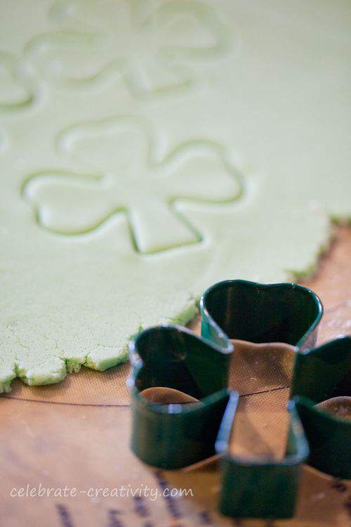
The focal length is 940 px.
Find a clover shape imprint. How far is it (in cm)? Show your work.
Pixel: (130, 184)
Endpoints: (23, 186), (240, 182)
Size in the image = sqrt((240 - 23)^2 + (186 - 182)^2) = 217 px
Real size ≈ 7.9 cm
Distance = focal length * real size / size in the image = 940 * 7.9 / 217 = 34.2 cm
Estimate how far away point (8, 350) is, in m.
0.28
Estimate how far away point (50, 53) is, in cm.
40.1
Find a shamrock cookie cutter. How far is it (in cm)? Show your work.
Pixel: (206, 398)
Endpoints: (220, 509), (235, 280)
Size in the image = sqrt((235 - 220)^2 + (509 - 280)^2) = 229 px
Real size ≈ 6.4 cm
Distance = focal length * real size / size in the image = 940 * 6.4 / 229 = 26.3 cm
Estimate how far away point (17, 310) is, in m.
0.29
